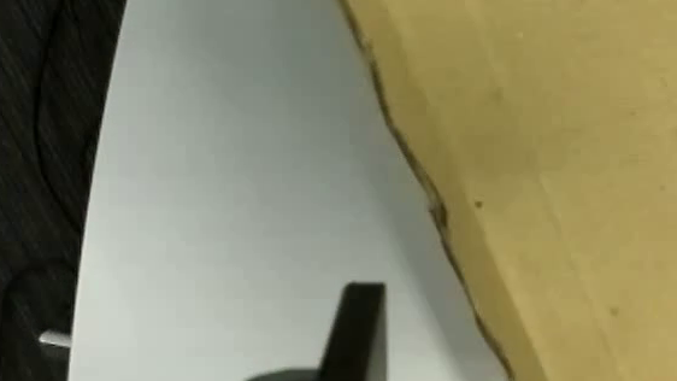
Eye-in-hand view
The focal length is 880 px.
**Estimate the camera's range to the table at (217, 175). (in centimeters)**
33.2 centimetres

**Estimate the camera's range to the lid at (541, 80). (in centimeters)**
23.7 centimetres

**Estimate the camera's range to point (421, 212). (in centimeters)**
33.5 centimetres

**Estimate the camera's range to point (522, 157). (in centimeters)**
23.0 centimetres

